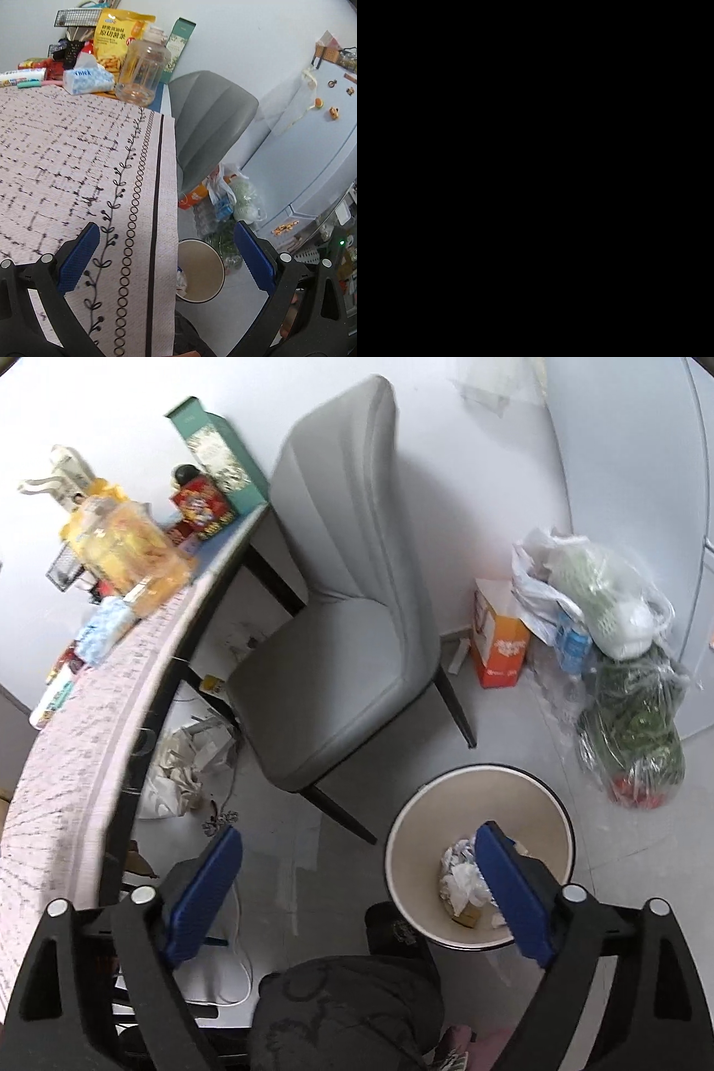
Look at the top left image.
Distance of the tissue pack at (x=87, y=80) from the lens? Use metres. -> 0.338 m
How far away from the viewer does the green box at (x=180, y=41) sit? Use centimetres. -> 58.1 cm
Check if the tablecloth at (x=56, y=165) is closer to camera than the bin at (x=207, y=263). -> Yes
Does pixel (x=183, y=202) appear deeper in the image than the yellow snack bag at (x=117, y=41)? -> Yes
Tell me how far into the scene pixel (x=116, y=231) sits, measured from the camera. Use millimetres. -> 181 mm
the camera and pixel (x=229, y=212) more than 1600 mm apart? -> No
